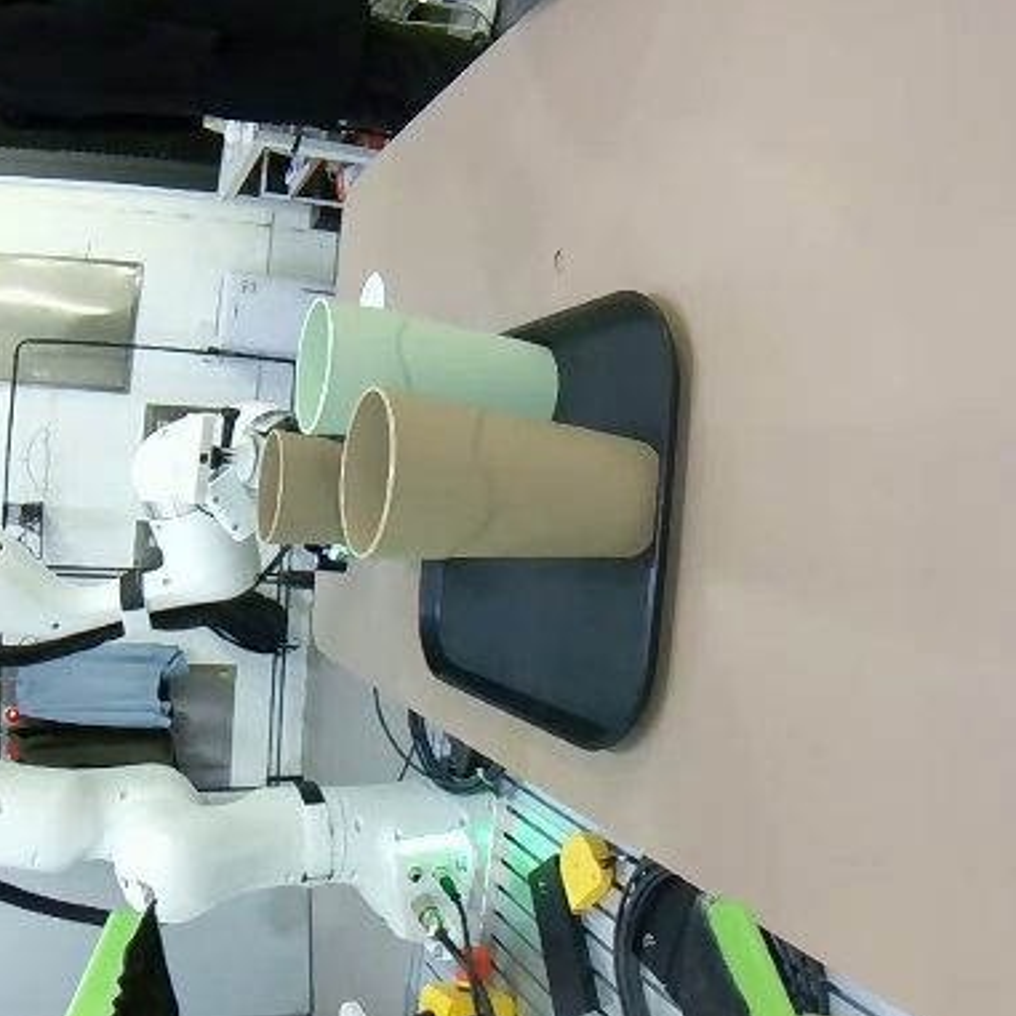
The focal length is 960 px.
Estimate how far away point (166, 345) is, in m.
3.96
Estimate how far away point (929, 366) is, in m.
0.33
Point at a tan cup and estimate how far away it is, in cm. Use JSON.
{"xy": [446, 478], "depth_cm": 44.0}
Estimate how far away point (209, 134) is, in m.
3.87
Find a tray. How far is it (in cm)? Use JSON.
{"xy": [542, 638], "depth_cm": 62.5}
